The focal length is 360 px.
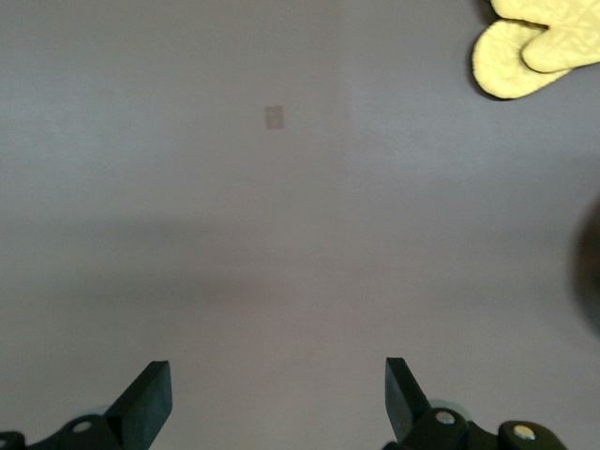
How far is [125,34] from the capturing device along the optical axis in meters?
0.472

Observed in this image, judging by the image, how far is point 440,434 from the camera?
0.315ft

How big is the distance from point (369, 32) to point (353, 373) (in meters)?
0.480

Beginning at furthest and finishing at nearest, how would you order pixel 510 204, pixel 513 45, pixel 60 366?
1. pixel 60 366
2. pixel 510 204
3. pixel 513 45

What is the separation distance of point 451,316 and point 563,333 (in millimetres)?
172

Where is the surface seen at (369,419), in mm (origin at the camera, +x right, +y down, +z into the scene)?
(103, 294, 556)

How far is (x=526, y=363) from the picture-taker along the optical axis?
543mm

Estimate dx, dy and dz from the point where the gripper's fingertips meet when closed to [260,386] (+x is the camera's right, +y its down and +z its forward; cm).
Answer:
(-5.4, 17.6, 38.4)

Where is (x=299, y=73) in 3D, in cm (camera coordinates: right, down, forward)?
(-0.5, -20.6, 47.9)

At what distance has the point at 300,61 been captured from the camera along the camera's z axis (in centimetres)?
47.7

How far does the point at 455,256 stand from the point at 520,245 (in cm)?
9.5

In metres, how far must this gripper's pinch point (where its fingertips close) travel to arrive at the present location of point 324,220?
0.355

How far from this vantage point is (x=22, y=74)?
1.571 ft

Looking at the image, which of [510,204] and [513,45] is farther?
[510,204]

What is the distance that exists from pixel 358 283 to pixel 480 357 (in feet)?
0.721

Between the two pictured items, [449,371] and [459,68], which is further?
[449,371]

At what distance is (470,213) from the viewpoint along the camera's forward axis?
1.665ft

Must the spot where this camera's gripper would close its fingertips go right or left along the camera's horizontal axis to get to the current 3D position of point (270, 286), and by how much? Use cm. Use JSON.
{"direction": "left", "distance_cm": 3.6}

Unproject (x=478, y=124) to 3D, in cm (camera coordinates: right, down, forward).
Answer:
(23.8, -14.2, 48.9)

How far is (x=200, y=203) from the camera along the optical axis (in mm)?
506

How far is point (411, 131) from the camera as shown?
1.610 feet

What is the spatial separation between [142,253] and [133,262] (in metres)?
0.018

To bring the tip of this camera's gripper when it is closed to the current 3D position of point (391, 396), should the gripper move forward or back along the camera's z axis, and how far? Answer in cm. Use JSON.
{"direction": "back", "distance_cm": 2.5}

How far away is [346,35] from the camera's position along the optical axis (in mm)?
472

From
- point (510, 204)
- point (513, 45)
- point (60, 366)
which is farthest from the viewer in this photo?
point (60, 366)

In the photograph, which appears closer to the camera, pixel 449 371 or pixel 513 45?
pixel 513 45

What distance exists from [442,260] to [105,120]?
0.505 metres
